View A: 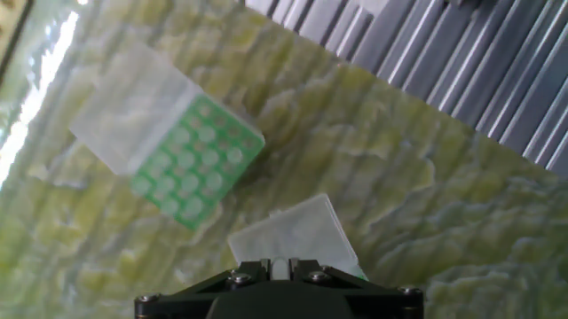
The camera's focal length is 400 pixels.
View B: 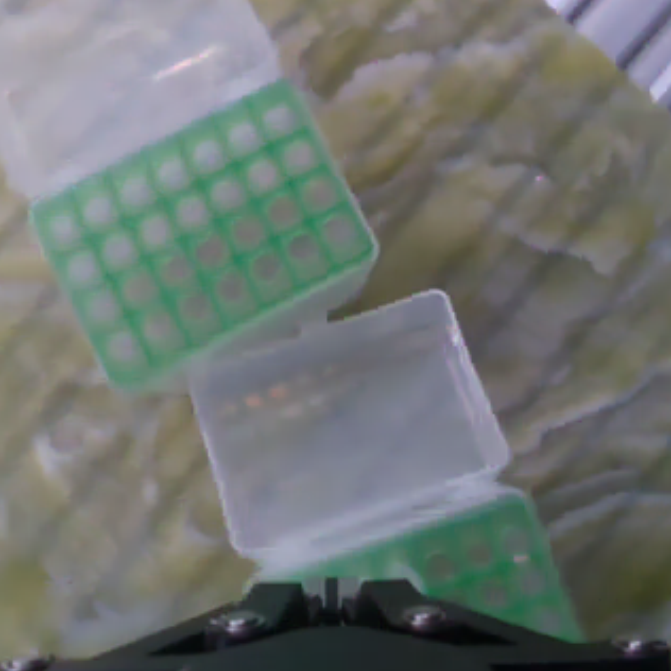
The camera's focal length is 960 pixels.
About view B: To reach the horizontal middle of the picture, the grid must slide right.
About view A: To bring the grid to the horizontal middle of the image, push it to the right.
